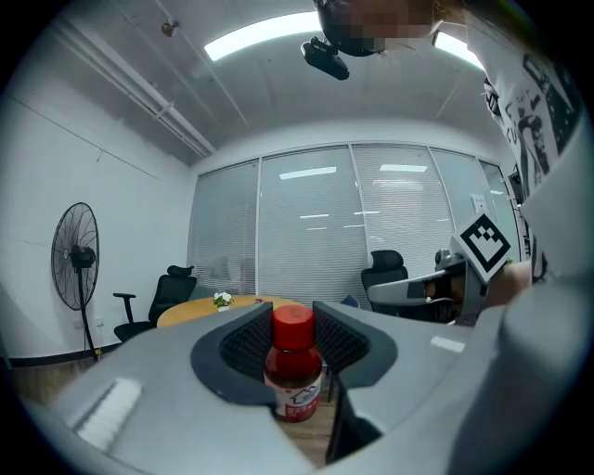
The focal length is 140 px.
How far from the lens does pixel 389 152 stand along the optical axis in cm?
133.6

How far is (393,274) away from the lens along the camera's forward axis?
1.022 m

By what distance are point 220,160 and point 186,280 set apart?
5.518 feet

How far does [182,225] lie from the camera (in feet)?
5.453

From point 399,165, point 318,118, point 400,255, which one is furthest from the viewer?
point 318,118

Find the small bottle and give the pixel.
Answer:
(295, 371)

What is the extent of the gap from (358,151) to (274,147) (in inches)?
41.28

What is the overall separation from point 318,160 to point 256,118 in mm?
1374

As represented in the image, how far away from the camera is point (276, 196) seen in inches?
59.67

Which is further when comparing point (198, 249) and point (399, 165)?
point (198, 249)

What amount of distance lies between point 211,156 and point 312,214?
188.0 centimetres

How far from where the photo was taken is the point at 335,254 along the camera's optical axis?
130.3 cm

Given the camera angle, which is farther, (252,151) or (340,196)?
(252,151)

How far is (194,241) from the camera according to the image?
1.654 m

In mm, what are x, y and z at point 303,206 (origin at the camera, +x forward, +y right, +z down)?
(1439, 82, -321)

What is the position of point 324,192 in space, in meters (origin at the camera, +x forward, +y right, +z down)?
(1.418, 0.307, -0.470)

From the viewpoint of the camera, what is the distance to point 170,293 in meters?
1.161

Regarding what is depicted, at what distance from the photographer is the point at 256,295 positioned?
4.461 ft
